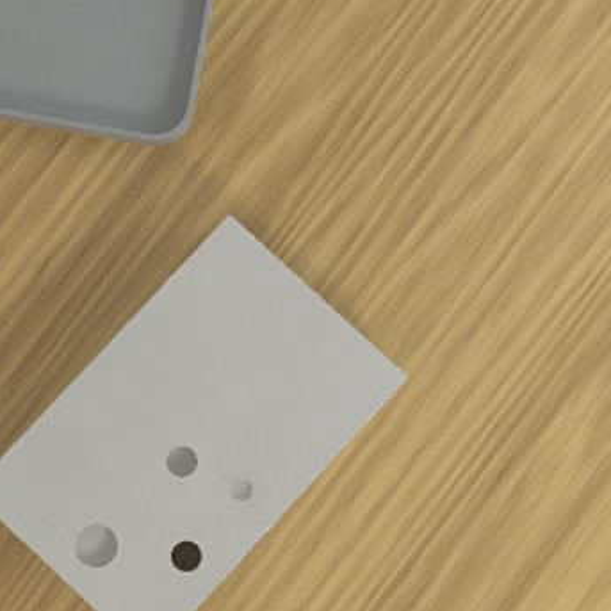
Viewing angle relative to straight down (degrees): 9 degrees
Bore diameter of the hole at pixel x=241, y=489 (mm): 10 mm
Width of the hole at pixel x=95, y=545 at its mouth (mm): 20 mm
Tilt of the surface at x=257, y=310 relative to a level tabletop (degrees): 0 degrees
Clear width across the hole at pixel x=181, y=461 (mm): 14 mm
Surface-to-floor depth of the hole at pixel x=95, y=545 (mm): 7 mm
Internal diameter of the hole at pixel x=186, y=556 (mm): 14 mm
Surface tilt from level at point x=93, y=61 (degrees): 0 degrees
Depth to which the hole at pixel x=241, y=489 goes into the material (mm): 3 mm
